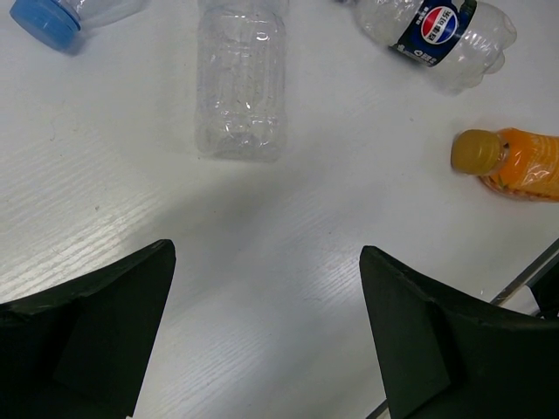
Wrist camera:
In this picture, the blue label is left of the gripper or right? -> right
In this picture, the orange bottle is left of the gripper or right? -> right
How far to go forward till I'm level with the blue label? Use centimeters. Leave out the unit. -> 20.3
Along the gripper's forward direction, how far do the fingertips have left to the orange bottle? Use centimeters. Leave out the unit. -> 14.2
